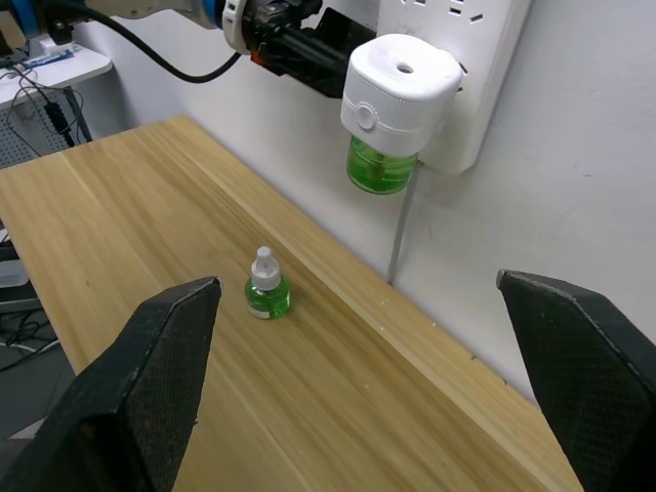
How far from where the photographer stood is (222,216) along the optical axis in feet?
1.639

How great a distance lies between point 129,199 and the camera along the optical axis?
0.522m

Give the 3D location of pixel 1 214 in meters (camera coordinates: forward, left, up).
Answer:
(0.501, 0.414, 0.037)

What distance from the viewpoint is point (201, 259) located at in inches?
17.71

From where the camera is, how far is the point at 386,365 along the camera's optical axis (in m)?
0.371

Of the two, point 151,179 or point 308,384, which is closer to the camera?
point 308,384

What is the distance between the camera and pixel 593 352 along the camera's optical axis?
67 mm

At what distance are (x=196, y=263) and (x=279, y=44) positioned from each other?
0.266 metres

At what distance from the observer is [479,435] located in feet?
1.087

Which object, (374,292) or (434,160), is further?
(374,292)

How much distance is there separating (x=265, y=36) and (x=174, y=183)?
1.105 ft

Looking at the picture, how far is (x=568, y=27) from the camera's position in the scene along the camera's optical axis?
0.698 ft

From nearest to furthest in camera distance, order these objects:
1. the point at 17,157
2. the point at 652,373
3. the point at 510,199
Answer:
the point at 652,373
the point at 510,199
the point at 17,157

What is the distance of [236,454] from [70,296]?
0.249 metres

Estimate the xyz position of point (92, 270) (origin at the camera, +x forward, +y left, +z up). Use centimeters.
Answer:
(44.1, 26.1, -2.9)

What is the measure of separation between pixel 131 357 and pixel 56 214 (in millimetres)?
542

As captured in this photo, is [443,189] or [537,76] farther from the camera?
[443,189]

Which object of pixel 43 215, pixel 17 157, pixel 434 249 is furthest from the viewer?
pixel 17 157

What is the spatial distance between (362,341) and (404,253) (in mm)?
112

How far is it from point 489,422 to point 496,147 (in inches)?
9.04

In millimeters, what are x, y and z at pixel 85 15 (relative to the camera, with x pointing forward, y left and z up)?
(258, 158, 148)

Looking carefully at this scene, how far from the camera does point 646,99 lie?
8.22 inches

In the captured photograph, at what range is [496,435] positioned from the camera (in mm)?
332
